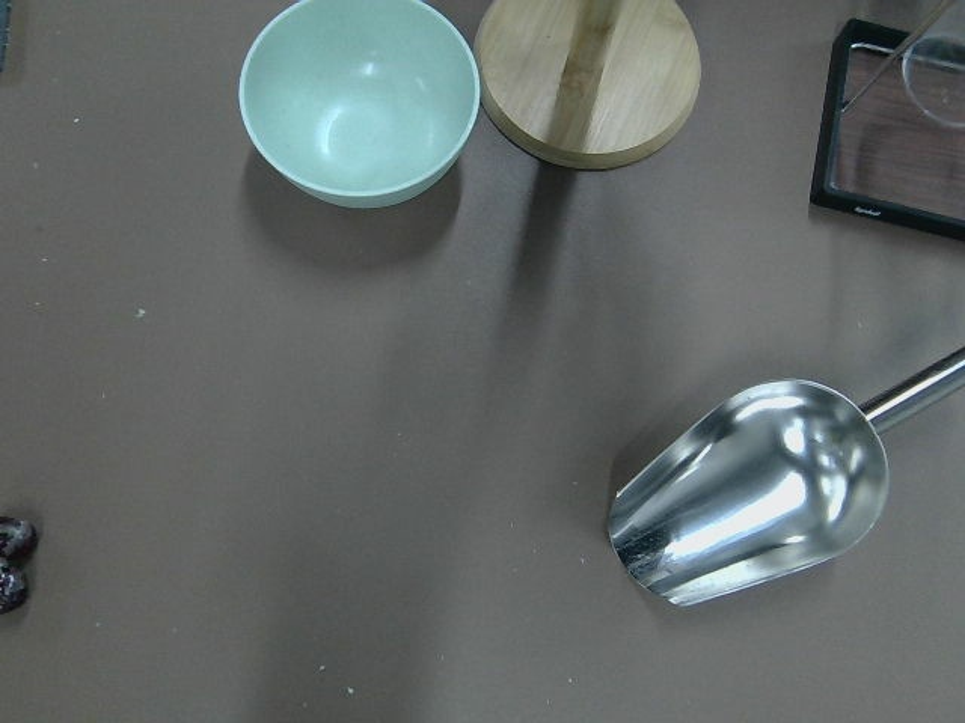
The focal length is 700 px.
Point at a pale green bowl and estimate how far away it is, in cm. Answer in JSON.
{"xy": [359, 89], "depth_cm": 43.9}
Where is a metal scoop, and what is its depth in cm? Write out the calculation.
Pixel: (772, 485)
Opposite edges: (766, 384), (827, 559)
Size in the image = √((827 - 766)² + (559 - 384)²) = 185 px
True size ≈ 9.6 cm
Depth = focal length · true size / size in the image = 700 · 9.6 / 185 = 36.3 cm
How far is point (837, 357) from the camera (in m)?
0.425
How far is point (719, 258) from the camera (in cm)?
43.7
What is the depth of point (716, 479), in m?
0.381
